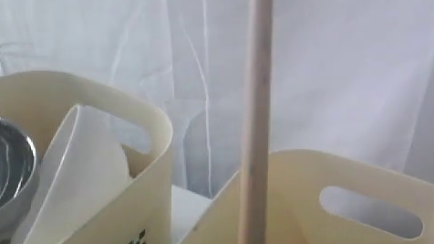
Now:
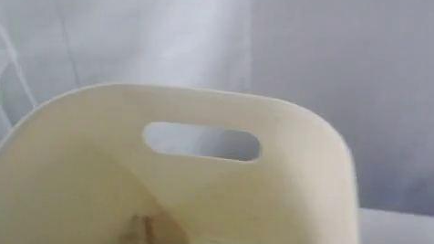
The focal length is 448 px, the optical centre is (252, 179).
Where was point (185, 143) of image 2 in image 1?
[330, 206]
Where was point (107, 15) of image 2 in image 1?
[296, 88]
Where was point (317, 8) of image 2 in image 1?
out of view
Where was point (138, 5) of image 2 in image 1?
[326, 84]
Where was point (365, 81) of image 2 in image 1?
out of view
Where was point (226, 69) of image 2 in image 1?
[389, 149]
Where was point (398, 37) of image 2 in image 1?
out of view
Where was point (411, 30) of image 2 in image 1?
out of view
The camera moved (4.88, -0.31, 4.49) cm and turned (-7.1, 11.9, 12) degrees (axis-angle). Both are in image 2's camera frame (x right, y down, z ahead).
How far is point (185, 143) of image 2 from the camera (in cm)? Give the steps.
In image 1: (330, 206)
Lens distortion: small
With the camera's turn undone = (330, 206) rotated by (7.1, -11.9, -12) degrees = (235, 144)
Disparity in x = 235 - 185 = 50 px
Pixels from centre = 235 - 252 = -17 px
Depth = (focal length * move right - pixels from centre * move ahead) / disparity = (448 * 4.88 - (-17) * 4.49) / 50 = (2186.24 - (-76.33)) / 50 = 2262.57 / 50 = 45.3 cm
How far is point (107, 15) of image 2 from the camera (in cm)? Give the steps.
In image 1: (296, 88)
Lens distortion: small
With the camera's turn undone = (296, 88) rotated by (7.1, -11.9, -12) degrees = (176, 30)
Disparity in x = 176 - 107 = 69 px
Pixels from centre = 176 - 252 = -76 px
Depth = (focal length * move right - pixels from centre * move ahead) / disparity = (448 * 4.88 - (-76) * 4.49) / 69 = (2186.24 - (-341.24)) / 69 = 2527.48 / 69 = 36.6 cm
